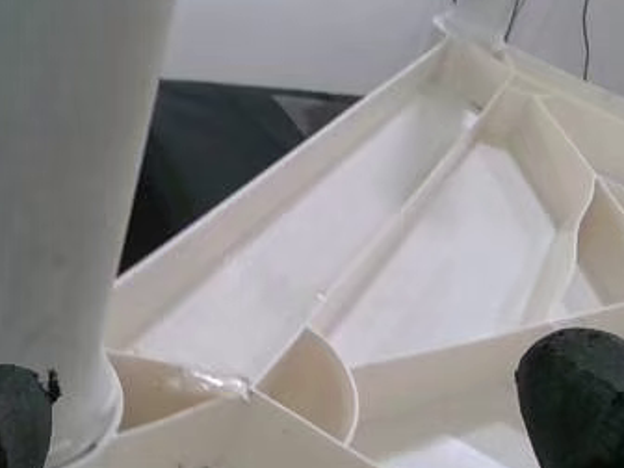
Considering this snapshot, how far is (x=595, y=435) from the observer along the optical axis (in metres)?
0.083

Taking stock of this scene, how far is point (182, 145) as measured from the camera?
374 mm

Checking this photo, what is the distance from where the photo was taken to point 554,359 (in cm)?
9.5

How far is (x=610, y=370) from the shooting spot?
0.283 ft
